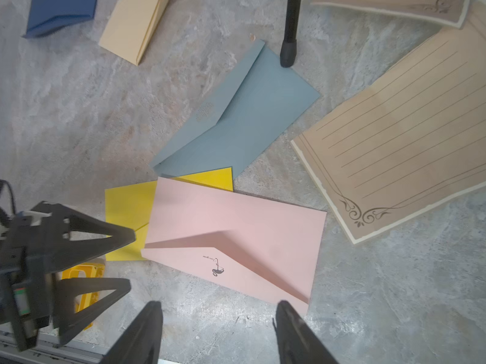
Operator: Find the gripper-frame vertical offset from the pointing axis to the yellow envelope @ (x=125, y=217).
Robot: 89mm down.
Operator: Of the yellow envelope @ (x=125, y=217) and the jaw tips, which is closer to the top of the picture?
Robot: The yellow envelope @ (x=125, y=217).
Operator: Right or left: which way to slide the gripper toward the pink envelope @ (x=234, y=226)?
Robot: Right.
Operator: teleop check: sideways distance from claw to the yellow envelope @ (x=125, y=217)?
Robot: 146mm to the left.
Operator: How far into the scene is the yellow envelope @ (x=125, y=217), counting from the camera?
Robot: 325mm.
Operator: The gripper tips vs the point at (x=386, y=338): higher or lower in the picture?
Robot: Higher.
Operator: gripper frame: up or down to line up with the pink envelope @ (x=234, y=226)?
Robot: Down.
